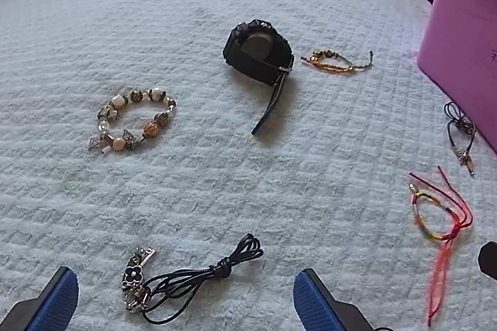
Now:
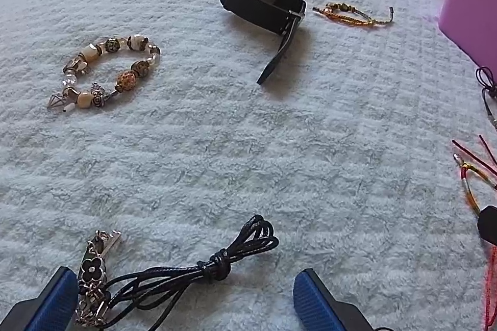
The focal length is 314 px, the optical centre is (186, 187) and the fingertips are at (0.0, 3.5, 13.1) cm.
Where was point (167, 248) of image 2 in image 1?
[188, 257]
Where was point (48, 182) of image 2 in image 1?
[96, 209]
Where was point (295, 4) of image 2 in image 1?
[285, 59]
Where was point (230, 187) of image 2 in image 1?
[230, 214]
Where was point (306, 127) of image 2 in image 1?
[287, 169]
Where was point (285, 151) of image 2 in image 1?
[270, 188]
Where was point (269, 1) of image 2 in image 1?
[263, 58]
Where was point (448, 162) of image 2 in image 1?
[403, 192]
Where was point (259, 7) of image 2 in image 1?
[254, 65]
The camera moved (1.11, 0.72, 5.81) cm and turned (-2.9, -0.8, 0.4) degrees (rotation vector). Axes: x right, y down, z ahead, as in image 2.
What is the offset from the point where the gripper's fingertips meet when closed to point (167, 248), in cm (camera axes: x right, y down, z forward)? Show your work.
Same point in image 1: (188, 257)
Lens distortion: small
Without the rotation = (188, 257) rotated by (2.9, 0.8, -0.4) degrees = (193, 240)
Parallax in x = 193 - 167 = 26 px
Pixels from centre = 193 - 186 = 7 px
Depth = (focal length * move right - pixels from centre * move ahead) / parallax = (314 * 1.11 - 7 * 5.81) / 26 = (348.54 - 40.67) / 26 = 307.87 / 26 = 11.8 cm
Right of the camera = (x - centre x) * depth / focal length = (167 - 186) * 11.8 / 314 = -0.7 cm
Down from the camera = (y - centre y) * depth / focal length = (248 - 187) * 11.8 / 314 = 2.3 cm
From the fingertips = (right, down, depth) - fingertips = (-0.7, 2.3, 11.8) - (0.0, 3.5, 13.1) = (-0.7, -1.2, -1.3) cm
Between the fingers? maybe
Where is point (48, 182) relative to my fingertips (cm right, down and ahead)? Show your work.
Same point in image 1: (96, 209)
Lens distortion: too large to triangulate
Depth: about 14.2 cm
Right of the camera: about -6.7 cm
Down from the camera: about -0.2 cm
From the fingertips = (right, down, depth) - fingertips = (-6.7, -0.2, 14.2) - (0.0, 3.5, 13.1) = (-6.7, -3.7, 1.1) cm
Between the fingers? no
